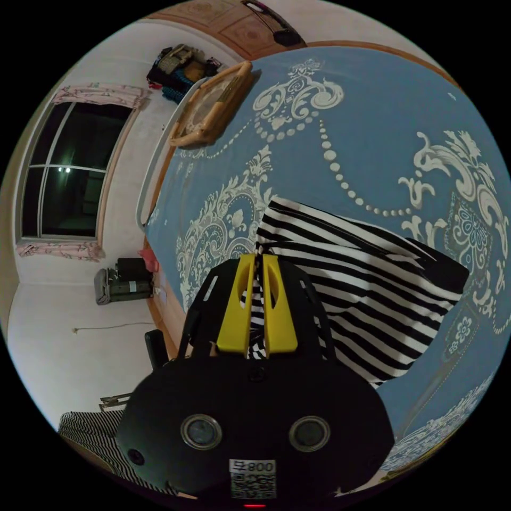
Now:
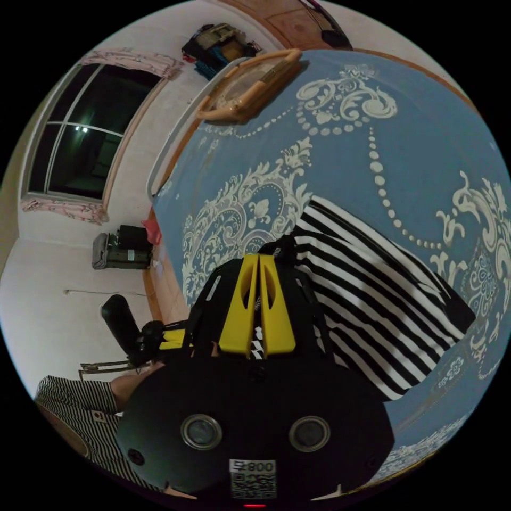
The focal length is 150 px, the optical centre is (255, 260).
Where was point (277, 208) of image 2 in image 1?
[250, 215]
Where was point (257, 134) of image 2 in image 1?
[224, 151]
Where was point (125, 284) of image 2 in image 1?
[132, 315]
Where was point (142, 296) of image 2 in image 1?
[150, 324]
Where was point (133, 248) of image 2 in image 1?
[134, 279]
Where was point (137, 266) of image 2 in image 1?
[141, 296]
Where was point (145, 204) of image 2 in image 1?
[137, 235]
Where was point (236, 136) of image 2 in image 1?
[207, 157]
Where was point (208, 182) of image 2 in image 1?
[190, 204]
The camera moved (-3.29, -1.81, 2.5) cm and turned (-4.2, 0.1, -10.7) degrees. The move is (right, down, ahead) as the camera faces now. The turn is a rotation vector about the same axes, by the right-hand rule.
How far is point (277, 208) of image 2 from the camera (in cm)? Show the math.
Match in image 1: (250, 215)
Lens distortion: small
Corrected for the turn = (250, 215) rotated by (4.2, -0.1, 10.7) degrees = (259, 203)
Shift in x = 259 − 277 = -18 px
Pixels from centre = 259 − 255 = 4 px
Depth = (focal length × move right − pixels from centre × move ahead) / shift = (150 × (-3.29) − 4 × 2.5) / (-18) = (-493.5 − 10) / (-18) = -503.5 / (-18) = 28.0 cm
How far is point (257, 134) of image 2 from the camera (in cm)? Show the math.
Match in image 1: (224, 151)
Lens distortion: too large to triangulate
Depth ≈ 31.0 cm
